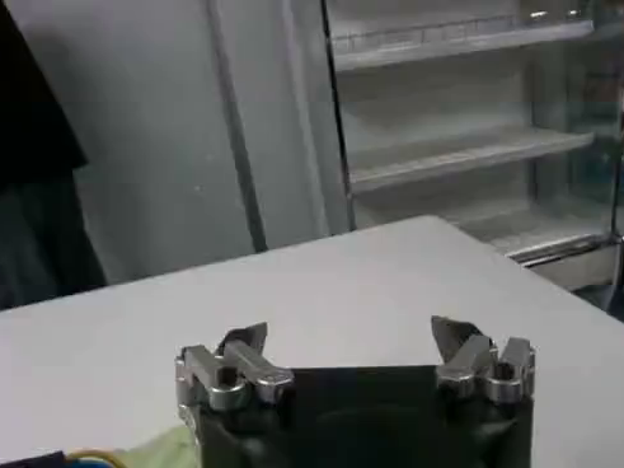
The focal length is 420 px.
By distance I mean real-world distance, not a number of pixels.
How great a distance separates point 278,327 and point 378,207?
1.302 m

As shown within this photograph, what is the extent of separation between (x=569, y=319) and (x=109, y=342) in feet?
1.640

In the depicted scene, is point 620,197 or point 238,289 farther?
point 620,197

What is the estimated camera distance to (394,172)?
1.347 meters

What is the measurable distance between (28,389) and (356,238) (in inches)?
18.14

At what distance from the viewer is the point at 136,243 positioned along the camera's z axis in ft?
6.236

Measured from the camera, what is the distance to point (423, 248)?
603 millimetres

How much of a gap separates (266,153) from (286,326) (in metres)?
1.492

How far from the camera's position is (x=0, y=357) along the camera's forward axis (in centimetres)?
51.2

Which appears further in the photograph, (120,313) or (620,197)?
(620,197)

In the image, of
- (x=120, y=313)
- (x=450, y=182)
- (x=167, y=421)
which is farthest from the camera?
(x=450, y=182)

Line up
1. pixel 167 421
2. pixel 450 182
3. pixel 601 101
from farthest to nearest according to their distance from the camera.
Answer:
pixel 450 182, pixel 601 101, pixel 167 421

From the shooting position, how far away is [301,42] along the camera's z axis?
1449 millimetres

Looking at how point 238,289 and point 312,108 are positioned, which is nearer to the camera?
point 238,289

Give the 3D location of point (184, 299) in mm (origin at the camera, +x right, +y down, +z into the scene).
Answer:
(-170, 88, 579)

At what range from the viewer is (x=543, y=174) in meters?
1.735

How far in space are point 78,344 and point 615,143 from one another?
5.230ft

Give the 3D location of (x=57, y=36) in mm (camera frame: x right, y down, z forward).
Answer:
(-949, -738, 1647)

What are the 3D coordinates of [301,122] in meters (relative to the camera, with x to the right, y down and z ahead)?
(-0.041, -0.472, 1.813)

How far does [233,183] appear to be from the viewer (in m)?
1.895

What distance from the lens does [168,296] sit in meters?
0.592

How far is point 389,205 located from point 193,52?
1000 millimetres

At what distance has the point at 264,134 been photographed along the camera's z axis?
6.100 ft
